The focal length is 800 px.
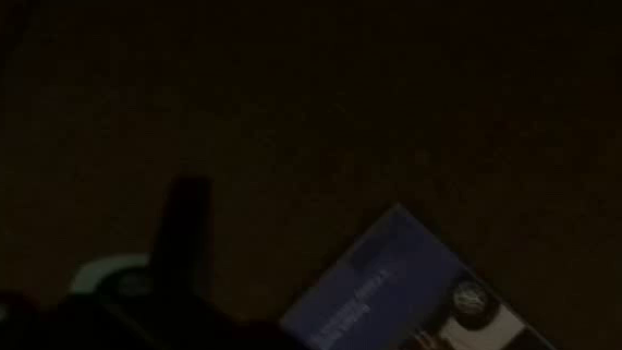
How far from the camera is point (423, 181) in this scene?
49.5cm

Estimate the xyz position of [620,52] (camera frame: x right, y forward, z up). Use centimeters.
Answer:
(18.3, 48.2, 7.3)

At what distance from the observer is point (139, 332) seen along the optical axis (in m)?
0.10

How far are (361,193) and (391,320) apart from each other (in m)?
0.08

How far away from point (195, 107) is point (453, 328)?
0.21 metres

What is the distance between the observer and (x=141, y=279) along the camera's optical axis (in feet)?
0.38

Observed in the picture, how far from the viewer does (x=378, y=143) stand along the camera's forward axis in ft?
1.64

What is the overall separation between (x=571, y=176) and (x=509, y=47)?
85 millimetres

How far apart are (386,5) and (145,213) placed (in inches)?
8.10

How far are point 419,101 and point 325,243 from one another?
106 millimetres

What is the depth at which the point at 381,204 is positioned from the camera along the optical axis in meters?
0.50

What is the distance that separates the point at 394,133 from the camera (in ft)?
1.63

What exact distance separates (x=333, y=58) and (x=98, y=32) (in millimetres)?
162

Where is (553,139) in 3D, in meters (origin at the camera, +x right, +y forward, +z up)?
(0.145, 0.486, 0.022)

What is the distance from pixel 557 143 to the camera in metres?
0.48

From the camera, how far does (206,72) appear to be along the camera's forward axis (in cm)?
51.6

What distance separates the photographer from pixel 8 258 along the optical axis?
547mm

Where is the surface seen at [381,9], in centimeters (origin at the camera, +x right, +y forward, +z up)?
(4.4, 49.9, 10.4)
